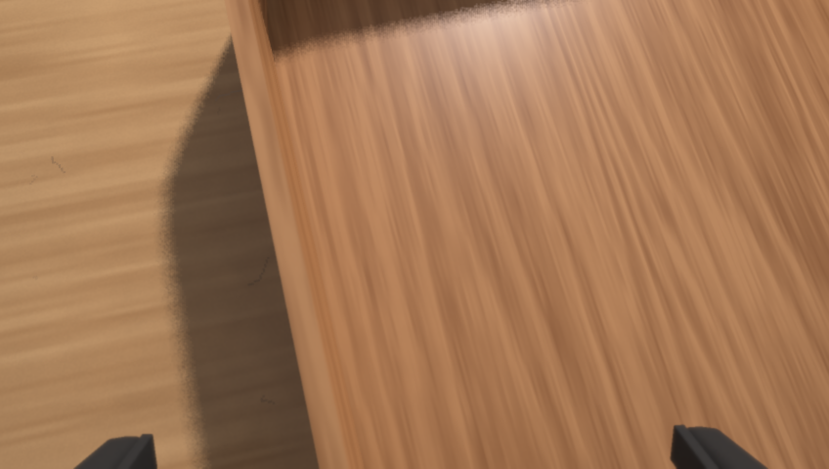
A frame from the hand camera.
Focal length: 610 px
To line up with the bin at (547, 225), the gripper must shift right.
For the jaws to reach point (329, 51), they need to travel 1 in left, 3 in up and 4 in forward.
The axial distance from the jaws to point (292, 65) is 4 in.
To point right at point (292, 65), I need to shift 1 in left and 3 in up.
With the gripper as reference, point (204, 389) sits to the left.
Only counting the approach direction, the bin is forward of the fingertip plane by 3 in.
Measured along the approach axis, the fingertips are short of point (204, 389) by 2 in.
